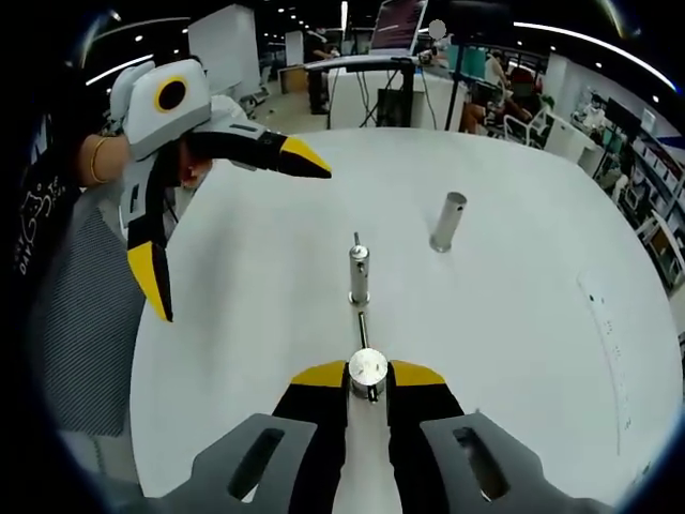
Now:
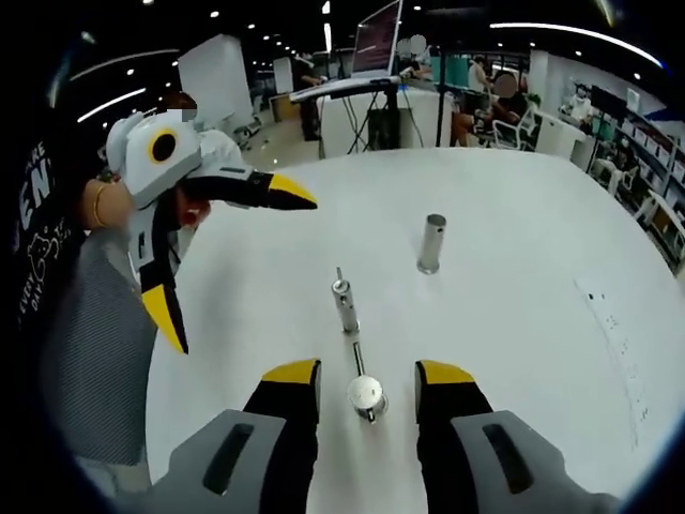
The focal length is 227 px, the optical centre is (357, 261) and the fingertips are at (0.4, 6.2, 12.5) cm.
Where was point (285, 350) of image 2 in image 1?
[286, 319]
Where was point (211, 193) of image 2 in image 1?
[217, 150]
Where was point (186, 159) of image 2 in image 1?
[195, 110]
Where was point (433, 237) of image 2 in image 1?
[451, 215]
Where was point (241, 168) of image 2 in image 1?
[252, 127]
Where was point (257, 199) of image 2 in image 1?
[266, 161]
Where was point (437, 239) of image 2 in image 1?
[455, 217]
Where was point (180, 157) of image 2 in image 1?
[188, 108]
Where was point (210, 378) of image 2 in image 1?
[199, 348]
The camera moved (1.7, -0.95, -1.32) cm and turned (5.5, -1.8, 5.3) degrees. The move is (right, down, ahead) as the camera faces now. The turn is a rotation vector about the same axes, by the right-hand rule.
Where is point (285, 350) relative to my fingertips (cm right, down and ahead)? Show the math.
In image 1: (286, 319)
Lens distortion: too large to triangulate
Depth: about 19.1 cm
Right of the camera: about -6.6 cm
Down from the camera: about 8.3 cm
From the fingertips = (right, down, depth) - fingertips = (-6.6, 8.3, 19.1) - (0.4, 6.2, 12.5) = (-7.0, 2.1, 6.6) cm
Is that point where the fingertips would close? no
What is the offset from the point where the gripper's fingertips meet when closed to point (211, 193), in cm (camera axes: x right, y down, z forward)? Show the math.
In image 1: (217, 150)
Lens distortion: too large to triangulate
Depth: about 17.3 cm
Right of the camera: about -13.6 cm
Down from the camera: about -6.3 cm
From the fingertips = (right, down, depth) - fingertips = (-13.6, -6.3, 17.3) - (0.4, 6.2, 12.5) = (-14.0, -12.5, 4.8) cm
Is that point where the fingertips would close? no
